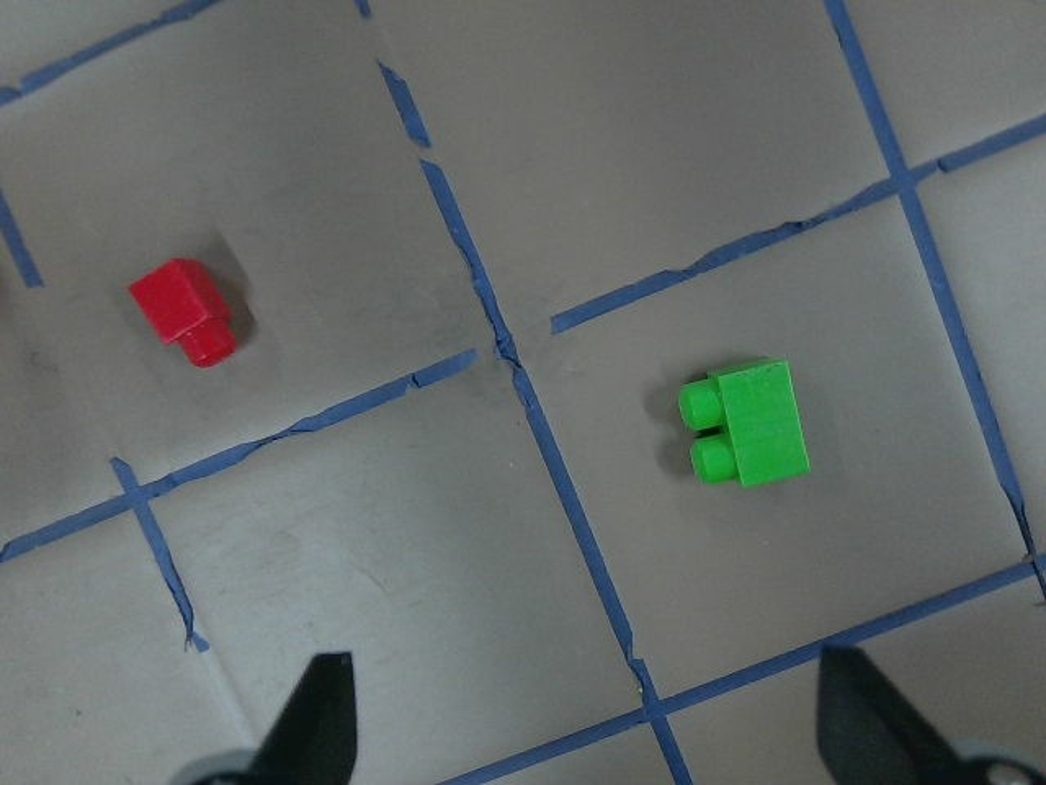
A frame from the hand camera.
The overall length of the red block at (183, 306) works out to 6 centimeters.
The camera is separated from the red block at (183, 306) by 41 centimeters.
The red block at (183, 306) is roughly 4 centimeters across.
